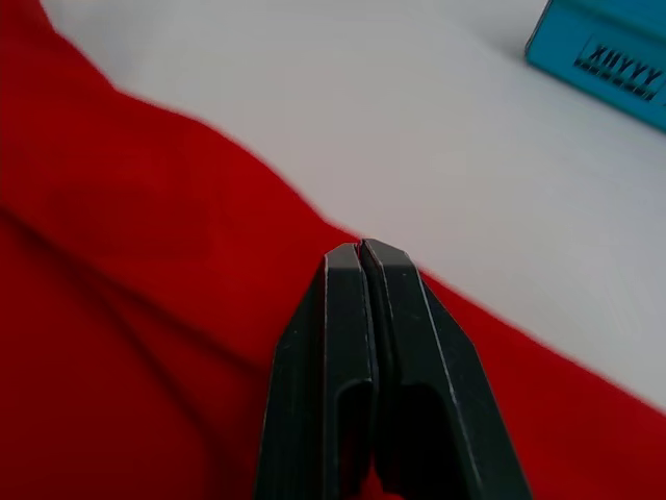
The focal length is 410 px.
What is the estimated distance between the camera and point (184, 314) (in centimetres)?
9.3

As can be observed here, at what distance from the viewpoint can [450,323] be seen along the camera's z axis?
65 mm

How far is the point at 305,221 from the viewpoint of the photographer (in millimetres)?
126

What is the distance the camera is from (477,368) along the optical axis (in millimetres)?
60

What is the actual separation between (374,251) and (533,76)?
11.71 inches

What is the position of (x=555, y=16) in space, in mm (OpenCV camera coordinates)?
(161, -167, 291)

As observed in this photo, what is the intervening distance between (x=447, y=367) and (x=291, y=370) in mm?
23

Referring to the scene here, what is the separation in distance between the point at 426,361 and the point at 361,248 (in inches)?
1.39

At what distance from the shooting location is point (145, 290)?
0.096 m

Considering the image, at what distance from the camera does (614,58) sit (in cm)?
27.8

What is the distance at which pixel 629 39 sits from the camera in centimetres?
26.8

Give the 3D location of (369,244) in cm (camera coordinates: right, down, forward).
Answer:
(0.8, -0.1, 8.7)

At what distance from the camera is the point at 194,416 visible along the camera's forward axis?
0.277 feet

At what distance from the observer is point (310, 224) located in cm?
12.6

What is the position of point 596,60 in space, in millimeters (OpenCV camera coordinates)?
(187, -132, 284)

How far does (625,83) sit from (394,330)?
31.7 centimetres
